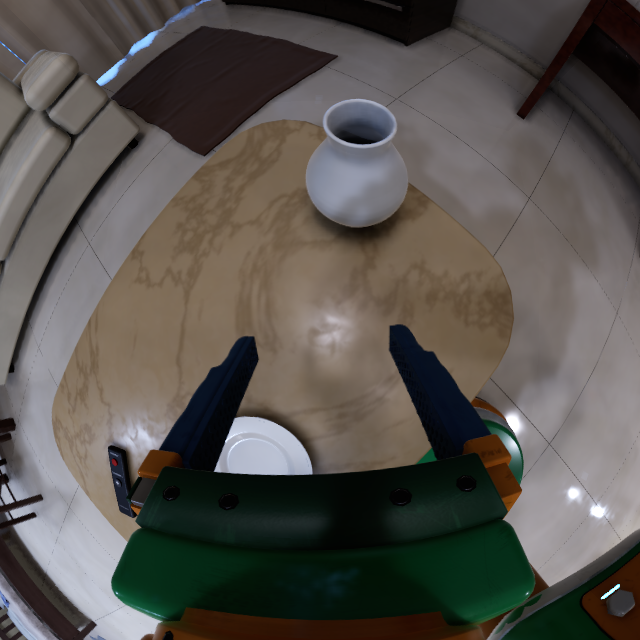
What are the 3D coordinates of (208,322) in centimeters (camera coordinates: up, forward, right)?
(-0.4, 42.2, -17.8)

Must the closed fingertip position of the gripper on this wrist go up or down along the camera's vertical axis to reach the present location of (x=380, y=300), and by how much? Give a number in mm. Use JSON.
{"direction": "up", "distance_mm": 43}

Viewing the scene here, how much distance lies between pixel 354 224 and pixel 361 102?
0.15 m

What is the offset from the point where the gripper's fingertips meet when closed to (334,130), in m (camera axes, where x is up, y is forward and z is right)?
(0.220, 0.087, 0.014)

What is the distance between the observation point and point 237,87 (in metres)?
0.84

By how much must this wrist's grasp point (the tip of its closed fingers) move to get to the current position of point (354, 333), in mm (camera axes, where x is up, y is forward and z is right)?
(-5, 234, 49)

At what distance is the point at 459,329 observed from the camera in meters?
0.39

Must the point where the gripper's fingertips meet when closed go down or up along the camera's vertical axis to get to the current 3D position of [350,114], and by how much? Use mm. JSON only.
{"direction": "up", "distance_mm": 238}

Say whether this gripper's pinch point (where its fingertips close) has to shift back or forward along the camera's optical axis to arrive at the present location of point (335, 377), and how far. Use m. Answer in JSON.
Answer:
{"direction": "forward", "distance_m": 0.232}

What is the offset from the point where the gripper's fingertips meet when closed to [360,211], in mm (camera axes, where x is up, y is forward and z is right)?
(143, 144, 47)

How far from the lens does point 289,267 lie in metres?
0.42

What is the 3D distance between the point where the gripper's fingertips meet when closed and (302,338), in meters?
0.24

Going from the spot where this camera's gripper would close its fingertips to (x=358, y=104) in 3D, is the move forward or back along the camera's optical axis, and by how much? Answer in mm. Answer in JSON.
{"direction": "forward", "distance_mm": 65}

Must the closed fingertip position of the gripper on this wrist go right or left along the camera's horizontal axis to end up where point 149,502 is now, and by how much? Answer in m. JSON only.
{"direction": "left", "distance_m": 0.041}

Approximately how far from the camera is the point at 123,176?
86.5cm

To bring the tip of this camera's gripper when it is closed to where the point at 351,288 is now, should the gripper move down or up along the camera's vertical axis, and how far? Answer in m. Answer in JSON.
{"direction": "up", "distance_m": 0.060}

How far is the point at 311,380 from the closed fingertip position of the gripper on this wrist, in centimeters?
24.7

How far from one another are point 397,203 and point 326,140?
0.382 feet

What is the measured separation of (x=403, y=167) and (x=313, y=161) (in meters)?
0.11

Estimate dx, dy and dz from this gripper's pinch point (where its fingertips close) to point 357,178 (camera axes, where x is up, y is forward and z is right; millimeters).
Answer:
(167, 106, 39)
